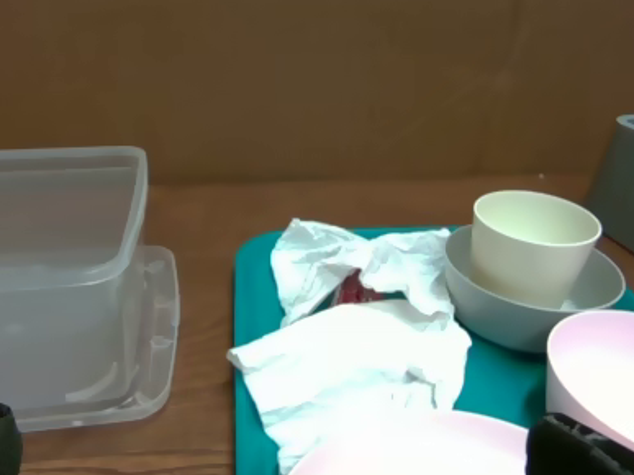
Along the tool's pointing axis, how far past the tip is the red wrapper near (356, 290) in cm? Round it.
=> Roughly 27cm.
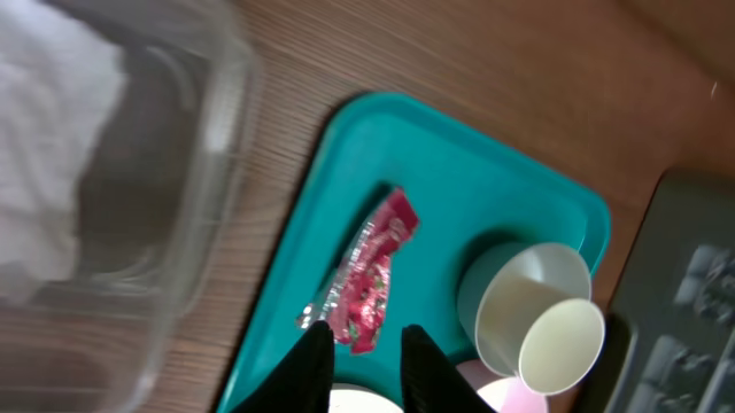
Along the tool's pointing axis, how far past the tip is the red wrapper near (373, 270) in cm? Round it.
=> Roughly 16cm.
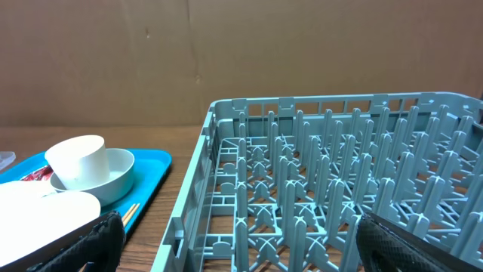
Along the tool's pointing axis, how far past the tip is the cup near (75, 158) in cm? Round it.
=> Roughly 22cm.
